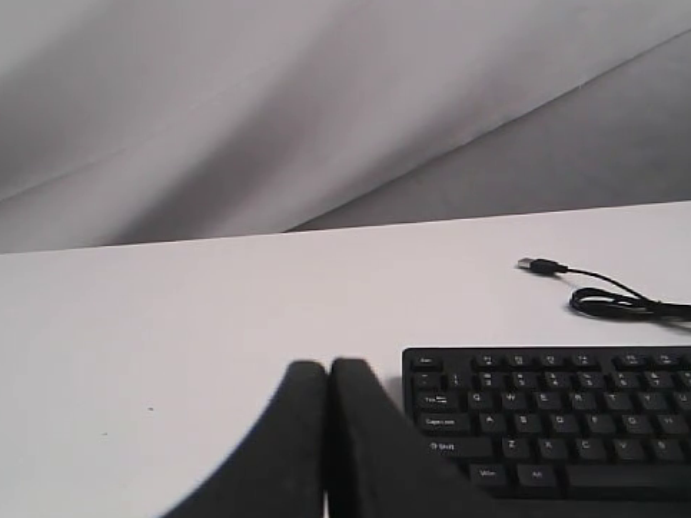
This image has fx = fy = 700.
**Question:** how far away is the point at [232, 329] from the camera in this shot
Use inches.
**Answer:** roughly 20.5 inches

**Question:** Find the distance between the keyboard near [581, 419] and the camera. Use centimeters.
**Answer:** roughly 38.0 centimeters

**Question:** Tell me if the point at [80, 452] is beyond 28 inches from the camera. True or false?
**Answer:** false

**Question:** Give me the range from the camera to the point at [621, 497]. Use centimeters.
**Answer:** roughly 34.7 centimeters

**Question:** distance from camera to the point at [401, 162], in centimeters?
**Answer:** roughly 81.8 centimeters

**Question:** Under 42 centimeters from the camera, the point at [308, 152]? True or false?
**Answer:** false

